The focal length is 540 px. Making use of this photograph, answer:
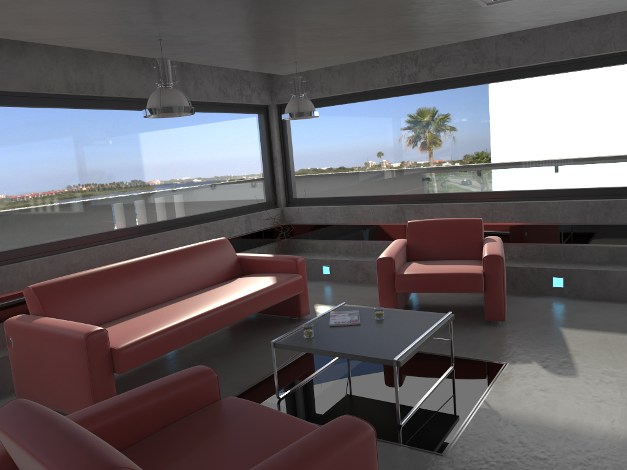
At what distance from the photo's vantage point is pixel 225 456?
220 cm

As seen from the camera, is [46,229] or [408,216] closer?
[46,229]

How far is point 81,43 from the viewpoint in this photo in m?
4.00

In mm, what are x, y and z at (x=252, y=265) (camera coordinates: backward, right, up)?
(-5833, -655, -326)

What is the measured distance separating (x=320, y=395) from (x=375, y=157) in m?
4.13

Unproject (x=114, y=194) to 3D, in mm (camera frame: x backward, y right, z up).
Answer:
(-5765, -2116, 432)

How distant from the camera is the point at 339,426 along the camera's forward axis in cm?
204

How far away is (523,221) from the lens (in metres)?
6.19

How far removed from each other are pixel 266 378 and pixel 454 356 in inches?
59.7

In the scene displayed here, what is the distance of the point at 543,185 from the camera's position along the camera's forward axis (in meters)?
6.19

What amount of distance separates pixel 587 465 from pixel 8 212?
481 centimetres

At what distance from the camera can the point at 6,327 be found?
4039 millimetres

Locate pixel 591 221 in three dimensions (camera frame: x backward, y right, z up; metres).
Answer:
(-5.81, 2.97, 0.15)

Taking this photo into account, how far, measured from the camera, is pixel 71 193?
5.35m

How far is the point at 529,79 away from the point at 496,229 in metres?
1.72

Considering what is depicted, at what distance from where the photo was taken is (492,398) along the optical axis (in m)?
3.60

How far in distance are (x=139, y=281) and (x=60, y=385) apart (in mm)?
1257

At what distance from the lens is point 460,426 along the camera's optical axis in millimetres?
3265

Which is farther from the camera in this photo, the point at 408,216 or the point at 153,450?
the point at 408,216

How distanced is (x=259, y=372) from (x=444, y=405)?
152cm

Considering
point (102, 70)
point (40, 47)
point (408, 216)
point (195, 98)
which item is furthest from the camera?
point (408, 216)

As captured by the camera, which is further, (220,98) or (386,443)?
(220,98)

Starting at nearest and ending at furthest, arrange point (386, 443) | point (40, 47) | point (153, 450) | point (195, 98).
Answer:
point (153, 450) → point (386, 443) → point (40, 47) → point (195, 98)
